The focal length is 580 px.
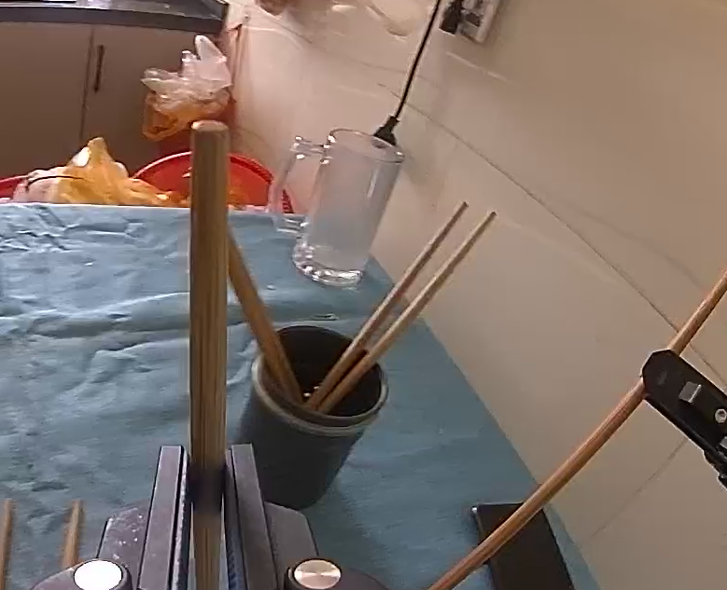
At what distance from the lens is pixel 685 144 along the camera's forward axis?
1.535 ft

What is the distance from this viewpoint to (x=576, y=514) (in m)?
0.571

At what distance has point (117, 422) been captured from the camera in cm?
36.3

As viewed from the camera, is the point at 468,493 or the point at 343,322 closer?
the point at 468,493

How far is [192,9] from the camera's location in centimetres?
136.8

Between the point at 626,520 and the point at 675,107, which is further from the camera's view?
the point at 626,520

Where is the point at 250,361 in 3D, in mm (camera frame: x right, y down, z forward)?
(-93, 55, 466)

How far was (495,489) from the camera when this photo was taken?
17.84 inches

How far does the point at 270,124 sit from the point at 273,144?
0.054m

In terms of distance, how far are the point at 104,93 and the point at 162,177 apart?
51.9cm

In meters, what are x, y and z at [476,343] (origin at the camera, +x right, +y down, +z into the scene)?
(0.143, 0.059, 0.711)

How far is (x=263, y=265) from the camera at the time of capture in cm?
59.5

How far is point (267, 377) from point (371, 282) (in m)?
0.334

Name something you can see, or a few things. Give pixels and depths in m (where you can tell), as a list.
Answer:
- dark cup [316, 439]: 0.321 m
- black phone [538, 570]: 0.383 m
- glass mug [342, 220]

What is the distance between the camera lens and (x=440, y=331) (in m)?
0.765

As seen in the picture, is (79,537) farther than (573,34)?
No

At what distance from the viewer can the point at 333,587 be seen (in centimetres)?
7.6

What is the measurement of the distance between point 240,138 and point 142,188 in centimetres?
41.4
